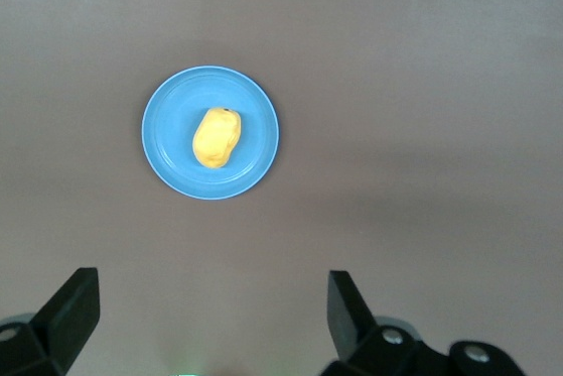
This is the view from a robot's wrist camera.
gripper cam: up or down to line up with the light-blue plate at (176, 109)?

up

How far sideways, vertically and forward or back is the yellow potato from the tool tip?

left by 22 mm / up by 17 mm / forward by 381 mm

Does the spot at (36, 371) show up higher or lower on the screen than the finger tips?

lower

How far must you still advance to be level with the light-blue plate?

421 mm

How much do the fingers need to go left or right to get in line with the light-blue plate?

left by 83 mm

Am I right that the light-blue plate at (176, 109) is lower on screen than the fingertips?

no

